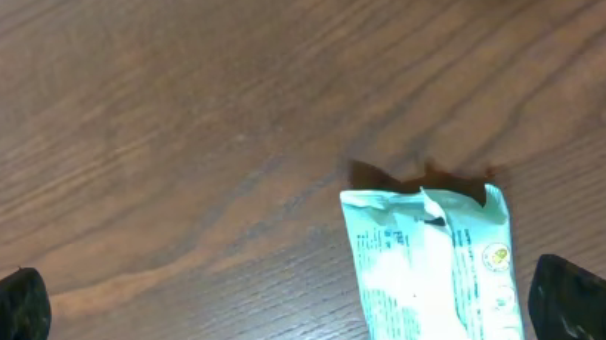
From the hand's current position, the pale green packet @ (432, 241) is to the right.
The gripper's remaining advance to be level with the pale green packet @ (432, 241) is 0.107 m.
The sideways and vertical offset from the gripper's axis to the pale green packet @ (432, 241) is 0.070 m to the right and 0.067 m down.
